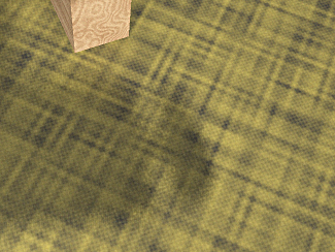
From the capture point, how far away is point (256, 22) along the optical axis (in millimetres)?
271

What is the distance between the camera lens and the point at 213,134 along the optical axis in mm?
232

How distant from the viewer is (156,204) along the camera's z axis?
21.0cm

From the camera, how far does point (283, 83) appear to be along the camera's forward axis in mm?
253

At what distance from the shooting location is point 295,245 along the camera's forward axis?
210mm

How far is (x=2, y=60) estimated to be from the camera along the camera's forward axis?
238mm

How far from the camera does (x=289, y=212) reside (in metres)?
0.217
